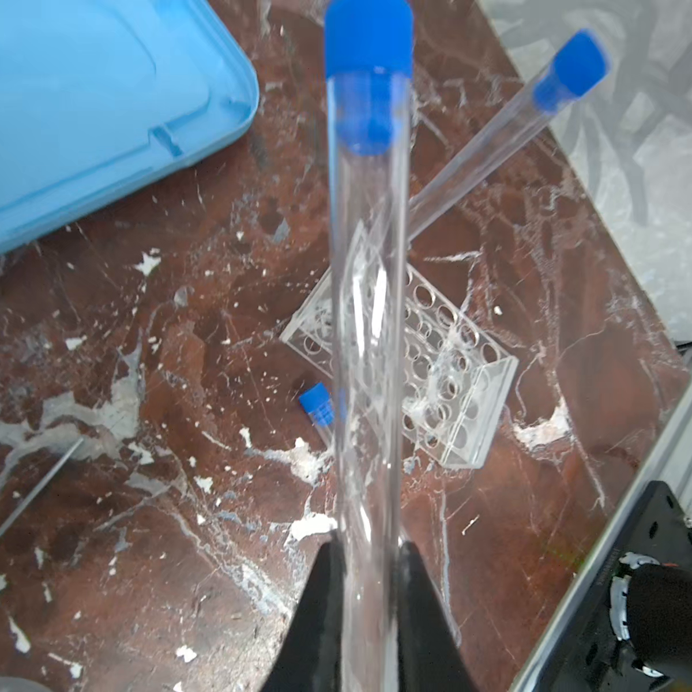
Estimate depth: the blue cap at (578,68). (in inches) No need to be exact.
Looks like 5 inches.
